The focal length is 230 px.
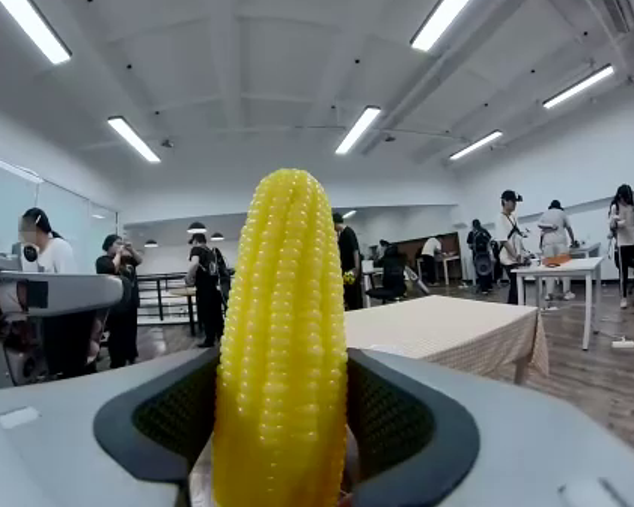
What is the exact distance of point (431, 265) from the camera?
6.049 metres

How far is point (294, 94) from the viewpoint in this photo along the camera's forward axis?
9.917 ft

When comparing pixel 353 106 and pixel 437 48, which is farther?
pixel 353 106

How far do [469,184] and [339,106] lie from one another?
376.2 centimetres

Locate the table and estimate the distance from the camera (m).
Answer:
[449, 330], 0.924 m

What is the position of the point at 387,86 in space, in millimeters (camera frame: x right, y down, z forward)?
(1168, -2527, 2956)

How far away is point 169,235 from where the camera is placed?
501.6 centimetres

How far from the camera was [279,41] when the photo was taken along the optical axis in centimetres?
205.3

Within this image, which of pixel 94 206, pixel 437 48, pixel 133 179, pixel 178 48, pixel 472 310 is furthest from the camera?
pixel 133 179

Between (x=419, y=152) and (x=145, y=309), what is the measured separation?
22.905 feet

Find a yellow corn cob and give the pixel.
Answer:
(283,357)

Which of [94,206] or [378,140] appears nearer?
[94,206]

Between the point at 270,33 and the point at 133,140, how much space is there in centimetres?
215.2

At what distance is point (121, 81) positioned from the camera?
179.2 cm

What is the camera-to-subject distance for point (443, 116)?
3.578 m

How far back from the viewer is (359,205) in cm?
477.7

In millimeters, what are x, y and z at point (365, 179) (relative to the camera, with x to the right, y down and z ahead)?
(1091, -1611, 4866)

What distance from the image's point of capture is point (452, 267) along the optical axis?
235.55 inches

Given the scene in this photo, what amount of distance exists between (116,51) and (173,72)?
79.6 centimetres
